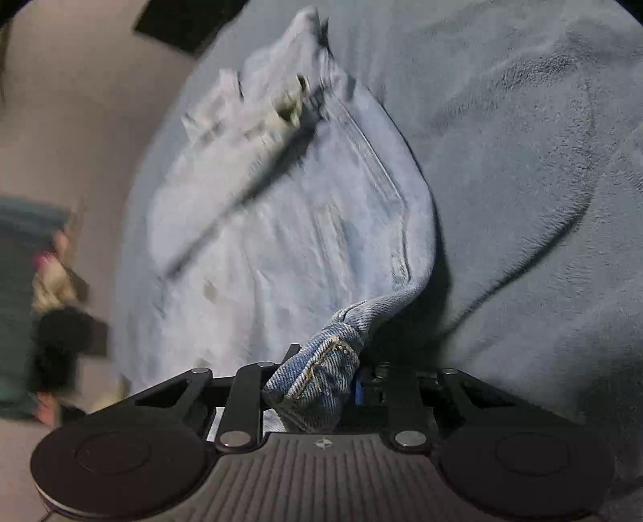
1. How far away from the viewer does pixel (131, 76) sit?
Estimated at 138.2 cm.
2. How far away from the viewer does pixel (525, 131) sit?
Estimated at 13.1 cm.
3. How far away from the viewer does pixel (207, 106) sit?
Estimated at 51.4 cm.
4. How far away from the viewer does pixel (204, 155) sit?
Estimated at 46.5 cm.
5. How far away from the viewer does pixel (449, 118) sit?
Estimated at 17.0 cm.
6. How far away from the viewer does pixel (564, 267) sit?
Estimated at 11.2 cm.
